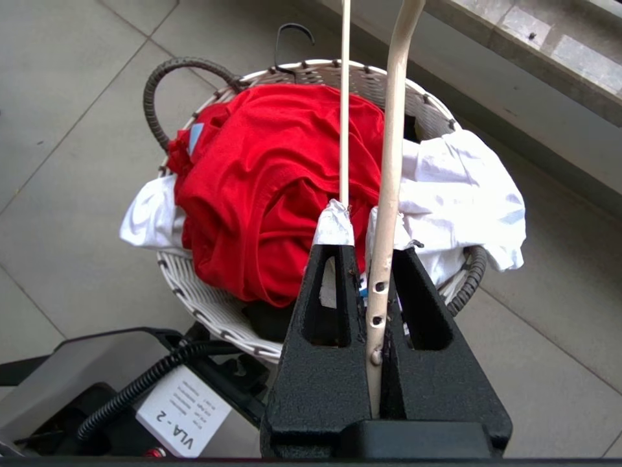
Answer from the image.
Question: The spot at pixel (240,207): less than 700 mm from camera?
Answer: Yes

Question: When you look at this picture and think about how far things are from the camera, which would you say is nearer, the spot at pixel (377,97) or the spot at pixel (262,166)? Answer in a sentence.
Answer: Between the spot at pixel (377,97) and the spot at pixel (262,166), the one closer to the camera is the spot at pixel (262,166).

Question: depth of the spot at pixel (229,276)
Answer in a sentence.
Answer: The distance from the camera to the spot at pixel (229,276) is 396 mm.

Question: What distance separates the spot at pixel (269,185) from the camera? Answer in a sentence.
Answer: The distance between the lens and the spot at pixel (269,185) is 390 mm.

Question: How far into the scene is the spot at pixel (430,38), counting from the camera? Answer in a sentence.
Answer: Measured from the camera, the spot at pixel (430,38) is 638 mm away.

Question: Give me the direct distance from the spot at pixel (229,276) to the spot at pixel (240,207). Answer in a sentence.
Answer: Between the spot at pixel (229,276) and the spot at pixel (240,207), the distance is 70 mm.

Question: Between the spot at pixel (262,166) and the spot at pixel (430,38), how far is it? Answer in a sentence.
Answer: Going straight from the spot at pixel (430,38) to the spot at pixel (262,166) covers 411 mm.

